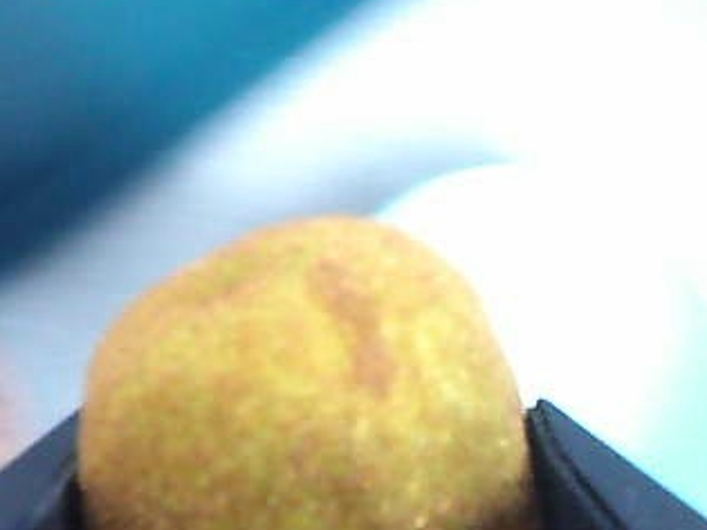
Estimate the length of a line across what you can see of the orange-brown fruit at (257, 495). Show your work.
Actual span ≈ 4.3 cm
Opposite edges: (89, 522), (526, 454)
Apparent span = √((526 − 89)² + (522 − 454)²) = 442 px
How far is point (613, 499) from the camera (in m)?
0.10
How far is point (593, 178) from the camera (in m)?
0.34
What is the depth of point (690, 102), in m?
0.36
